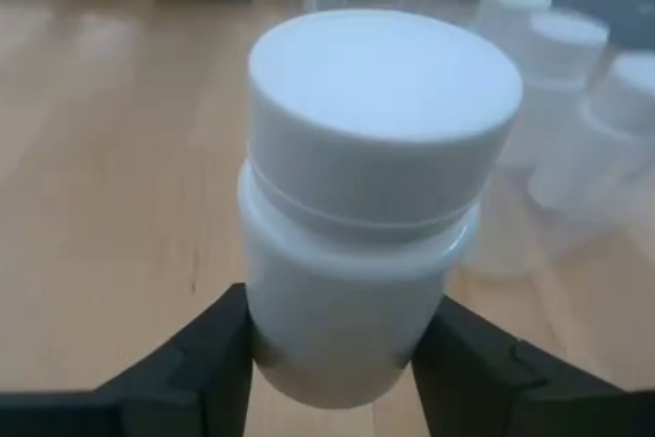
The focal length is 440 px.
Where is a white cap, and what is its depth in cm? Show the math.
Position in the image: (388, 92)
Endpoints: (251, 118), (509, 122)
Size in pixels = sqrt((509 - 251)^2 + (122 - 118)^2) = 258 px
True size: about 3.0 cm
Distance = focal length * true size / size in pixels = 440 * 3.0 / 258 = 5.1 cm
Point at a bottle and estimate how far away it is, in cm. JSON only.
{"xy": [651, 92], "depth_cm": 17.6}
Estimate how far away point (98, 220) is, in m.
0.22
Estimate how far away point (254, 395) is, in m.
0.16
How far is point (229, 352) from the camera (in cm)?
7.6
